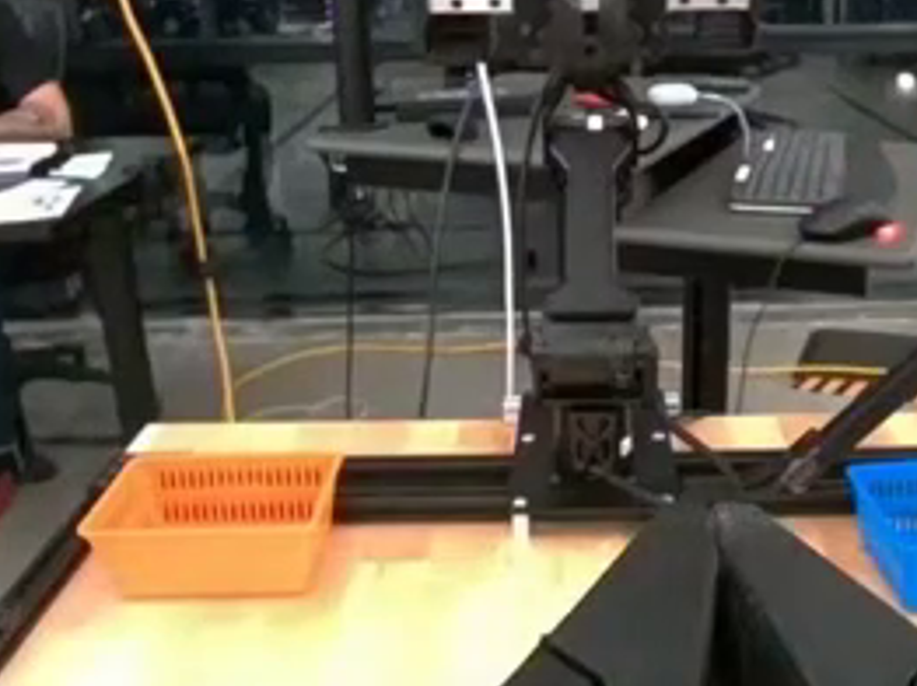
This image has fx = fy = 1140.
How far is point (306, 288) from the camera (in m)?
3.51
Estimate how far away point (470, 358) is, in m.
3.00
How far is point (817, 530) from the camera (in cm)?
82.1
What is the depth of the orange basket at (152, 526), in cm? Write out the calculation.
True span ≈ 15.9 cm
Edge pixels: (82, 526), (327, 526)
Span in the image = 327 − 82 = 245 px
Depth = focal length × true span ÷ span in the image = 1140 × 15.9 ÷ 245 = 74.0 cm
